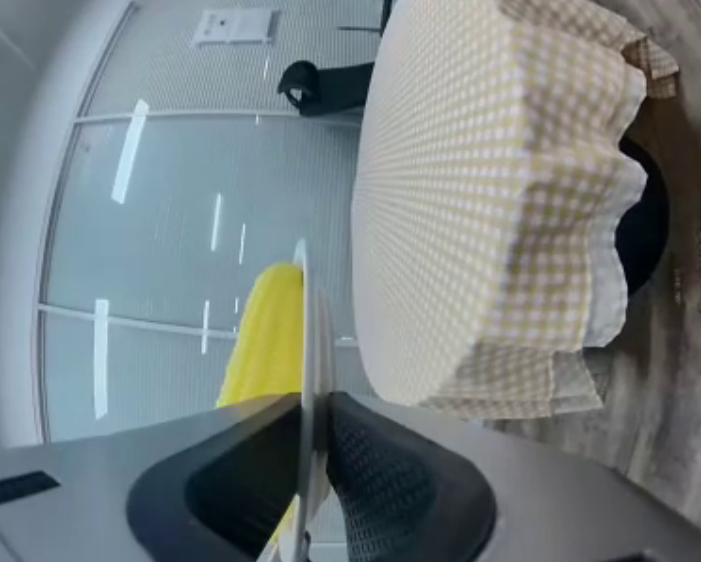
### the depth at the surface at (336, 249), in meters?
approx. 1.269 meters

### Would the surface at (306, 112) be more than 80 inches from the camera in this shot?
no

